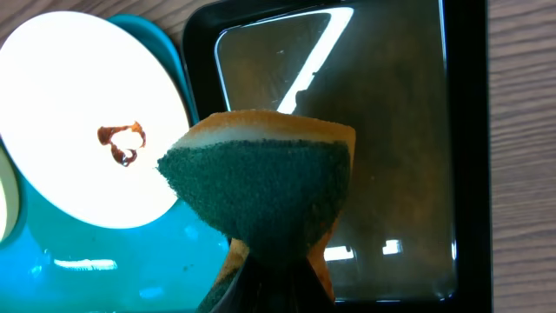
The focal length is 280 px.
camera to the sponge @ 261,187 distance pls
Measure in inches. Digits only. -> 3
